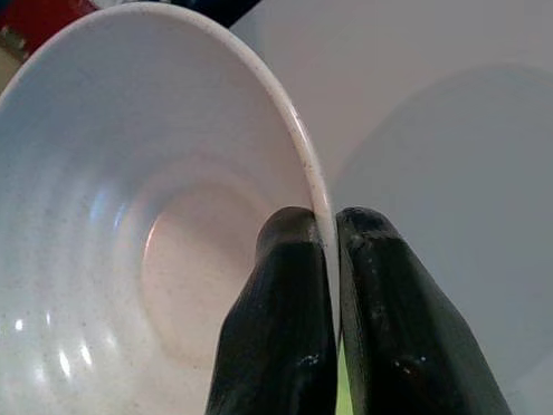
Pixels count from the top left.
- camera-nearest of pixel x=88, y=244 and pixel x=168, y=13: pixel x=168, y=13
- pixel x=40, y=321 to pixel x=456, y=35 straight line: 308 mm
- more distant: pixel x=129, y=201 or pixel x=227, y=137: pixel x=129, y=201
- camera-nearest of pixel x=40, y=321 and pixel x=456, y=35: pixel x=40, y=321
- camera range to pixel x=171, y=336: 169 mm
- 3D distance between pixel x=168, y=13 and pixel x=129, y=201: 88 mm
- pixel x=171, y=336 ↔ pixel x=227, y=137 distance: 77 mm
